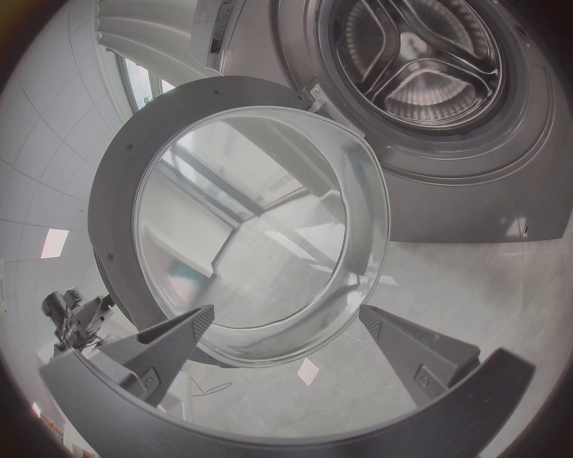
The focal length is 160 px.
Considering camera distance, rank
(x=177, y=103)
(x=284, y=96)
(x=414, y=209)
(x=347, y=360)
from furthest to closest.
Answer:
(x=347, y=360) > (x=414, y=209) > (x=284, y=96) > (x=177, y=103)

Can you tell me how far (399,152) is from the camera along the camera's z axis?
23.6 cm

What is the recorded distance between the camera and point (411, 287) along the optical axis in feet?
1.174

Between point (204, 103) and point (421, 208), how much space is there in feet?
1.555

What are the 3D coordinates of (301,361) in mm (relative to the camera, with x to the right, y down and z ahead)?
(57, 505, 474)

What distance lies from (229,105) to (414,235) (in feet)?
1.796

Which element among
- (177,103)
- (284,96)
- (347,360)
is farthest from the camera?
(347,360)

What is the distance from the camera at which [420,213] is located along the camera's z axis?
12.27 inches

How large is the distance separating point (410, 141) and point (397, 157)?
0.041 metres

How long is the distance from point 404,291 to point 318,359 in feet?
1.198

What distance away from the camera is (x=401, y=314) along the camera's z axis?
13.28 inches

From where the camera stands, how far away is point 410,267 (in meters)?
0.397

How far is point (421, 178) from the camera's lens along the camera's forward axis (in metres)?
0.243

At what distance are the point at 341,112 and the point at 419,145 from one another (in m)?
0.152

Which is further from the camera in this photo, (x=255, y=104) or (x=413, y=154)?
(x=413, y=154)

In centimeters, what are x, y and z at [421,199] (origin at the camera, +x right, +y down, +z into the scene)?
(30.6, -6.6, 27.9)

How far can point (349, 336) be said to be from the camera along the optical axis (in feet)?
1.368

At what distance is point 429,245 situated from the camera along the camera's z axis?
0.376m

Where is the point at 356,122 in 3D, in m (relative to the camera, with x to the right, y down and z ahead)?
(0.127, -0.193, 0.233)

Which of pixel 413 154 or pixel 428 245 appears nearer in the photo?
pixel 413 154

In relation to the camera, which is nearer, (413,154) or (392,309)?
(413,154)

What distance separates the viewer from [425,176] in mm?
235

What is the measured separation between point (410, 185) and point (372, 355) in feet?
1.485
